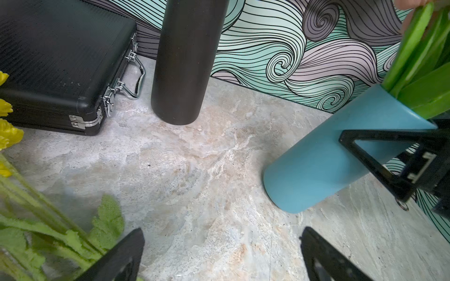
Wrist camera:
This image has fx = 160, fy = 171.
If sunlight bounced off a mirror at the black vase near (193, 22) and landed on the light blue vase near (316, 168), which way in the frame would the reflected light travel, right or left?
right

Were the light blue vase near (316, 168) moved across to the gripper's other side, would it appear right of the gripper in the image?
no

